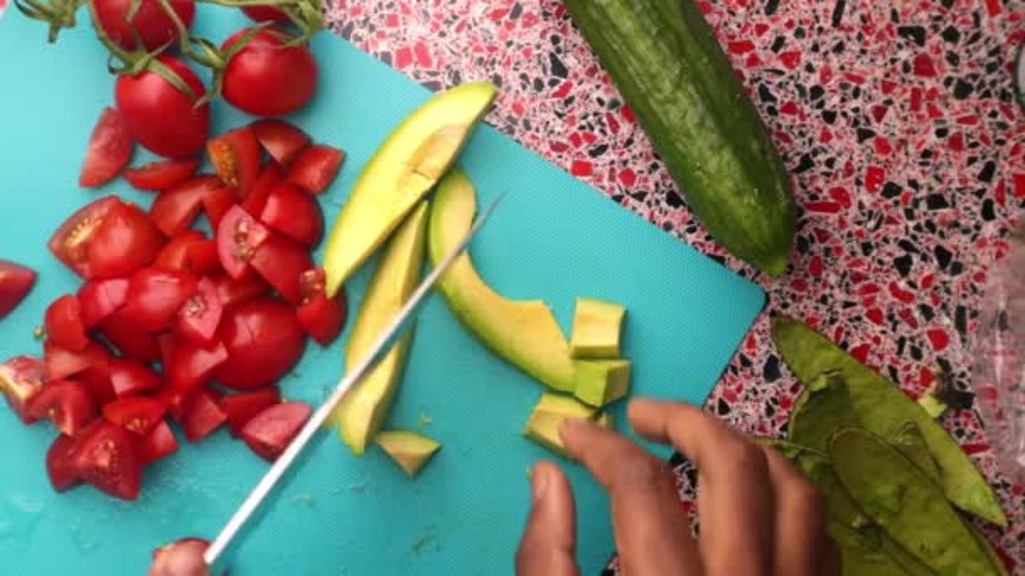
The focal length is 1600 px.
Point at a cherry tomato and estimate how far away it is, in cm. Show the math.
Position in the image: (164, 110)
Edge pixels: (134, 76), (199, 149)
Span in pixels = √((199 − 134)² + (149 − 76)²) = 98 px
Actual span ≈ 3.0 cm
Distance from the camera = focal length × actual span / span in pixels = 1600 × 3.0 / 98 = 49.0 cm
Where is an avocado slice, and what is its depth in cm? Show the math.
Position in the image: (371, 325)
Edge pixels: (354, 453), (422, 201)
Span in pixels = √((422 − 354)² + (453 − 201)²) = 261 px
Actual span ≈ 7.9 cm
Distance from the camera = focal length × actual span / span in pixels = 1600 × 7.9 / 261 = 48.4 cm
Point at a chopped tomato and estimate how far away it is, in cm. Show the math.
Position in the image: (258, 342)
Edge pixels: (233, 386), (282, 302)
Span in pixels = √((282 − 233)² + (386 − 302)²) = 97 px
Actual span ≈ 3.0 cm
Distance from the camera = focal length × actual span / span in pixels = 1600 × 3.0 / 97 = 49.5 cm
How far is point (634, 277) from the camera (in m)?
0.494
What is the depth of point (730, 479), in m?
0.398
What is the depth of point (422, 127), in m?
0.487
